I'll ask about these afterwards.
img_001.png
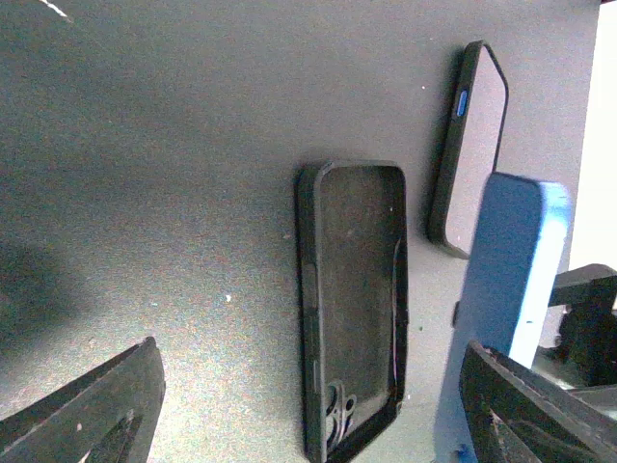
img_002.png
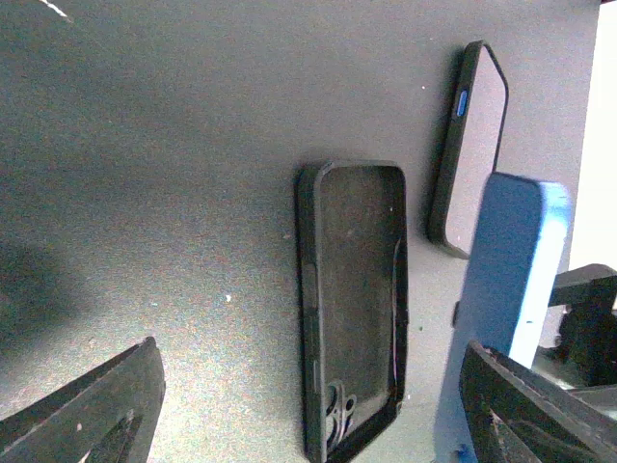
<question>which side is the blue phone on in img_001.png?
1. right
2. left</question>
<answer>1</answer>
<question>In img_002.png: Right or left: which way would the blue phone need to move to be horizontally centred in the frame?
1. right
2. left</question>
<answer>2</answer>
